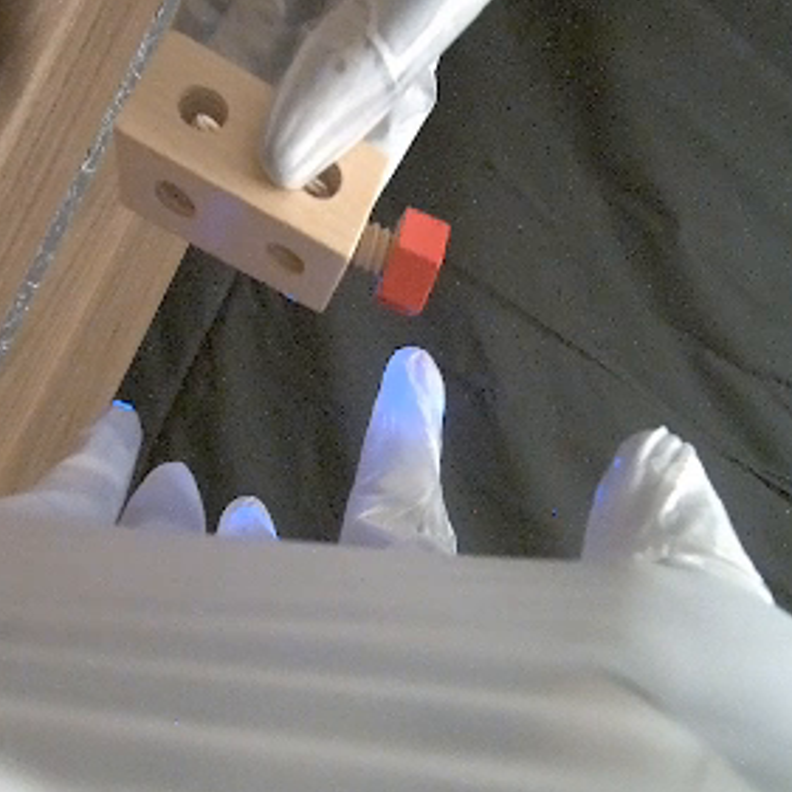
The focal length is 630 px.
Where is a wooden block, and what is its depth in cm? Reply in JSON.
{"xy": [280, 232], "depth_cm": 15.1}
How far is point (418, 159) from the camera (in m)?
0.64
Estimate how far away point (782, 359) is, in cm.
69.5
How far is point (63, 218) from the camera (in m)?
0.34
